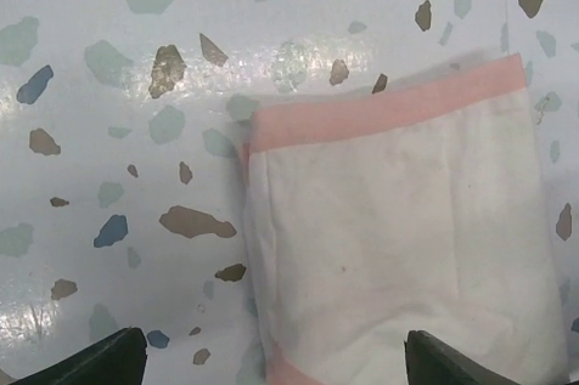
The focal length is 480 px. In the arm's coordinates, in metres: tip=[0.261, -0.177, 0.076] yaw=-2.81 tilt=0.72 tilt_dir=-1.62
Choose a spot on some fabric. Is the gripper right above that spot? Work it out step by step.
Fabric: pixel (394, 215)
Going straight down, the gripper lands at: (235, 291)
Error right in the picture ≈ 0.077 m
Error up in the picture ≈ 0.031 m
Picture right, in the arm's axes = (cos(yaw), sin(yaw)) = (cos(-2.81), sin(-2.81)) = (-0.946, -0.326)
Picture up, in the arm's axes = (-sin(yaw), cos(yaw)) = (0.326, -0.946)
Move = error right · picture right + error up · picture up = 0.077 · (-0.946, -0.326) + 0.031 · (0.326, -0.946) = (-0.063, -0.054) m
Goal = tip + move = (0.261, -0.177) + (-0.063, -0.054) = (0.198, -0.231) m
Distance to move = √((-0.063)² + (-0.054)²) = 0.083 m
Lined up (within 0.02 m)? 0.083 ≥ 0.02, so no
